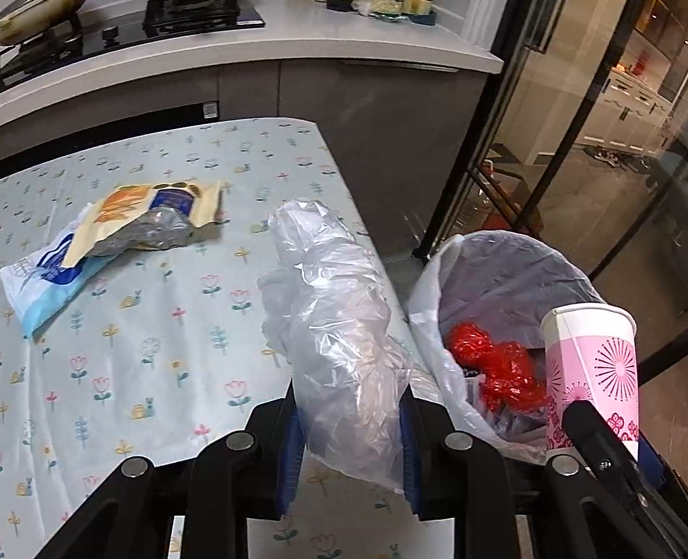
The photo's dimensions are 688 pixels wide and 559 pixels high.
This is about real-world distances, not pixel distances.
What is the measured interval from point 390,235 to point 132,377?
3.243ft

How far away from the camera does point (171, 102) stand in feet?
1.81

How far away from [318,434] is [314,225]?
0.08 metres

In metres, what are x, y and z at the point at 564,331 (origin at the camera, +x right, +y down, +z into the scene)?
(0.113, 0.027, 0.157)

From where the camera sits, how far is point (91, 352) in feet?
0.75

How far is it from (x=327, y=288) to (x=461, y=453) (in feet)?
0.20

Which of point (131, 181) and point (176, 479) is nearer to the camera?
point (176, 479)

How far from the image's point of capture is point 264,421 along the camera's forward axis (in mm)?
86

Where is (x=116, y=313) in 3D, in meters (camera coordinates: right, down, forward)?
(-0.189, 0.028, 0.252)

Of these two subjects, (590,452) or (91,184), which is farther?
(91,184)

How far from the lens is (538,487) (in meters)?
0.06

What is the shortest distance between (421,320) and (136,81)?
0.62 m

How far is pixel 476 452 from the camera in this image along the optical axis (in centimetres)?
7.0

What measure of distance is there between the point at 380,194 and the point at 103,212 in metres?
0.79

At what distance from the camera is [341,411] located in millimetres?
91

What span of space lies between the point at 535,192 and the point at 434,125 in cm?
30.0

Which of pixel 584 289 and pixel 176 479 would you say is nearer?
pixel 176 479

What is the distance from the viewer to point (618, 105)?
478 mm

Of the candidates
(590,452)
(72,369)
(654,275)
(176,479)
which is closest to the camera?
(176,479)

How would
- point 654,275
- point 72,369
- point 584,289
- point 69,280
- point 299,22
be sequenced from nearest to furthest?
point 72,369 → point 69,280 → point 584,289 → point 654,275 → point 299,22

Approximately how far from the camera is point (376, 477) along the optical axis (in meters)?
0.09

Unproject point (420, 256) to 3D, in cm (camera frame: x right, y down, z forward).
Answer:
(27.9, -8.6, 127.6)

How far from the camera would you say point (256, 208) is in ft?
1.11
